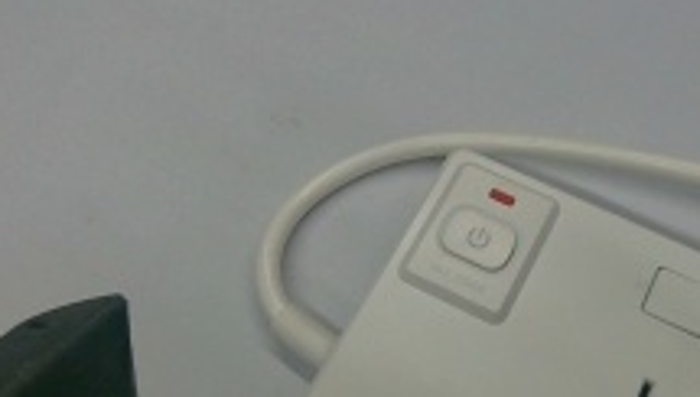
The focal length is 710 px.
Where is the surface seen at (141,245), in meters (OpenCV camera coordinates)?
(-0.061, 0.014, 0.214)

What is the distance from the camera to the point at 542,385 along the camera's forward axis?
159 mm

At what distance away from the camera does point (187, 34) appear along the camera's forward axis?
0.831 ft

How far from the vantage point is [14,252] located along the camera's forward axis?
0.22 meters

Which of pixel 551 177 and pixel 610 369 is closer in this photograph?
pixel 610 369

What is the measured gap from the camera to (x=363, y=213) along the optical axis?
0.695ft

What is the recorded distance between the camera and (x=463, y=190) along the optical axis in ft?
0.60

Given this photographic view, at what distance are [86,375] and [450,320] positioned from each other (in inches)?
4.13

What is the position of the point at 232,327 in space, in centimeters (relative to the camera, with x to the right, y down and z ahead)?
(-3.2, 3.6, 19.9)

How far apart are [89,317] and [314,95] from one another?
161 mm

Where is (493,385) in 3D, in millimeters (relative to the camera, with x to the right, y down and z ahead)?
(34, 44, 161)

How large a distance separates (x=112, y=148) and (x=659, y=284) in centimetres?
16.8

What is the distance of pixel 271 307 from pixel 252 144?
60mm

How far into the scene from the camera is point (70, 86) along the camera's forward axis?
0.25 m

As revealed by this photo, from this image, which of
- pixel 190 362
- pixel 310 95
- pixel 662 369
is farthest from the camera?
pixel 310 95

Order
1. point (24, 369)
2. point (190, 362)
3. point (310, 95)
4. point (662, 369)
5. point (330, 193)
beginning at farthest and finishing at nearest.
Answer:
1. point (310, 95)
2. point (330, 193)
3. point (190, 362)
4. point (662, 369)
5. point (24, 369)

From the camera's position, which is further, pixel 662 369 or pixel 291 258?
pixel 291 258

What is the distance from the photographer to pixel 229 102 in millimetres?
237

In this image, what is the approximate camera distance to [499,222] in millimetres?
178

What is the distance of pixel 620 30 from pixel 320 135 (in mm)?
108

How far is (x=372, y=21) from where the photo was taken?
9.83 inches
